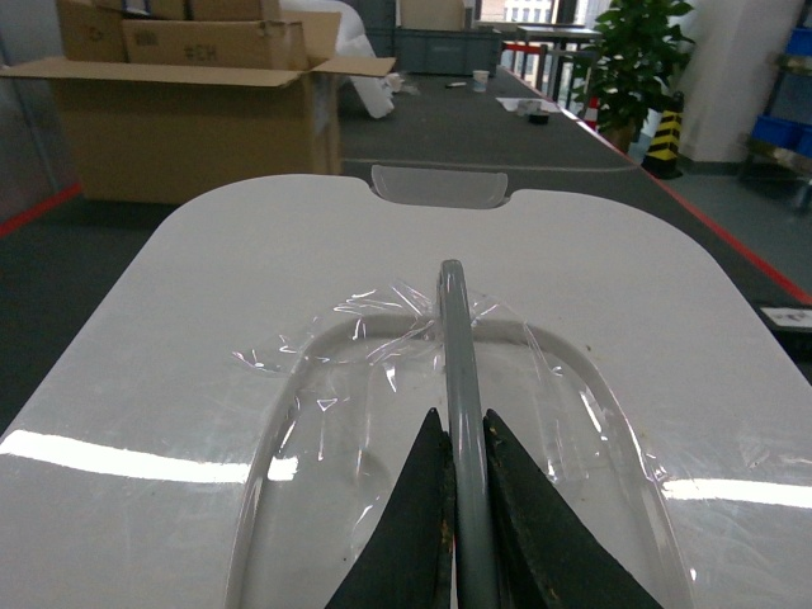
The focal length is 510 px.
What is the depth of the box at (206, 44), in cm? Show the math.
Physical size ≈ 30.8 cm
Edge pixels: (126, 44), (303, 45)
Size in pixels = sqrt((303 - 126)^2 + (45 - 44)^2) = 177 px
Distance = focal length * physical size / size in pixels = 510 * 30.8 / 177 = 88.7 cm
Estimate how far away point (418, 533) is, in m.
0.07
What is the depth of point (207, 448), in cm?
13.0
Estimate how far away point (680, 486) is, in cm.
12.8
